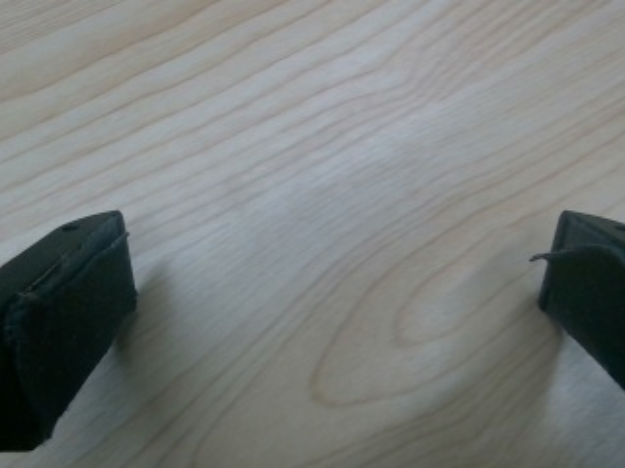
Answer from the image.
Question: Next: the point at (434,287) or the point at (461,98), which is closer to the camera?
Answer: point at (434,287)

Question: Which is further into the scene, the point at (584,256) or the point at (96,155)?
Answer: point at (96,155)

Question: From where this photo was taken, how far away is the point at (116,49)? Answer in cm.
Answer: 12.5

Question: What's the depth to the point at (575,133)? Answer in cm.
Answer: 12.0

